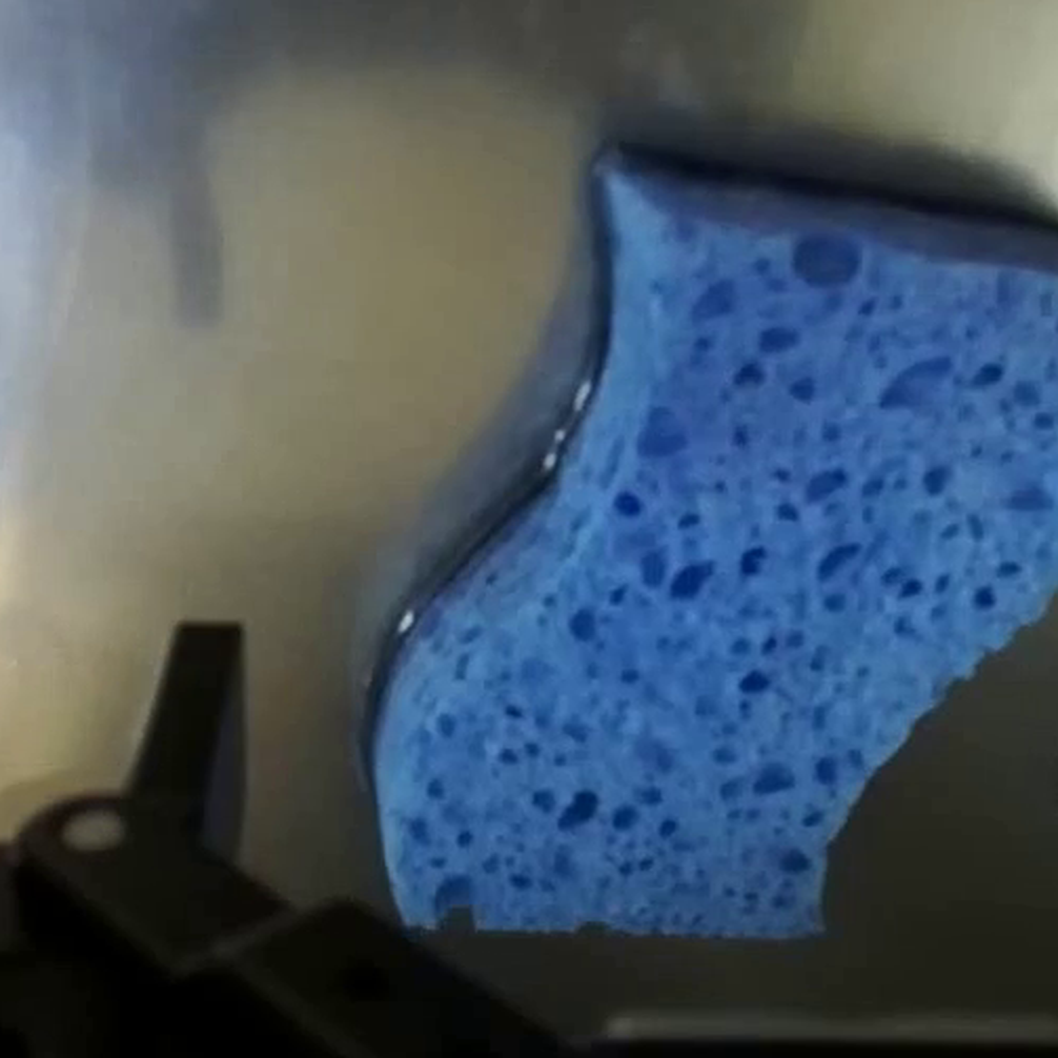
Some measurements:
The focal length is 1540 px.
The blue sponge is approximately 67mm in width.
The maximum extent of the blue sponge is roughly 113mm.
